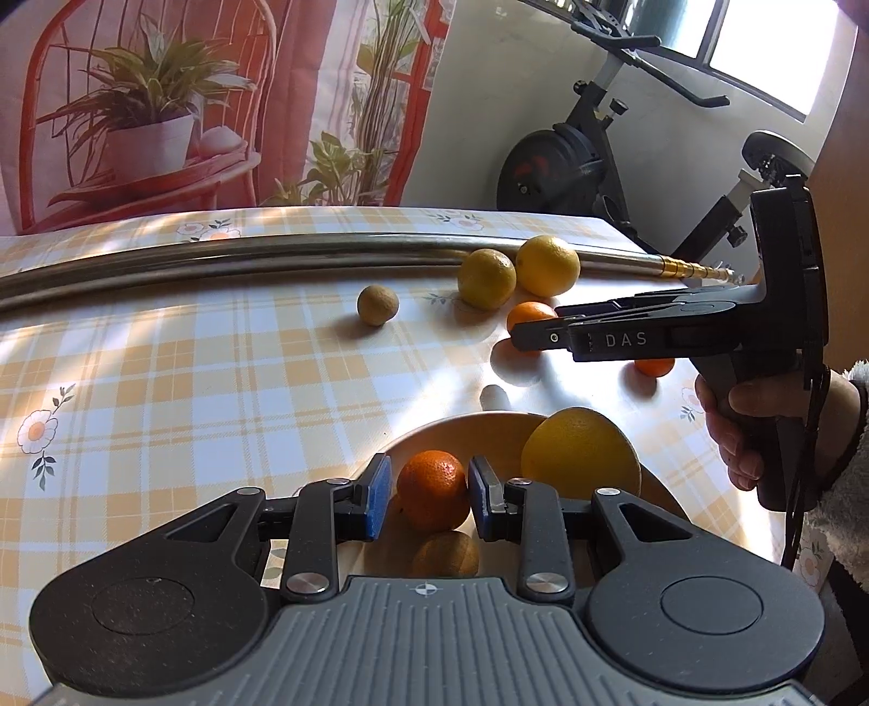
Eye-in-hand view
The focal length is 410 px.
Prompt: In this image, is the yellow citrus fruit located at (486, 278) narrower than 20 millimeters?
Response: no

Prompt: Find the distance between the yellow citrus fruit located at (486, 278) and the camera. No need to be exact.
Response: 298 millimeters

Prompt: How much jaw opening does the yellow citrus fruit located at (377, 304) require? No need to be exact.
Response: 28 millimeters

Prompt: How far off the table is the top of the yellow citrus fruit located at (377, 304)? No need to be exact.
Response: 24 millimeters

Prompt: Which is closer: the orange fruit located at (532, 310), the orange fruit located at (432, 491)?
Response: the orange fruit located at (432, 491)

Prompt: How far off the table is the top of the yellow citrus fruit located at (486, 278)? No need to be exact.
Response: 42 millimeters

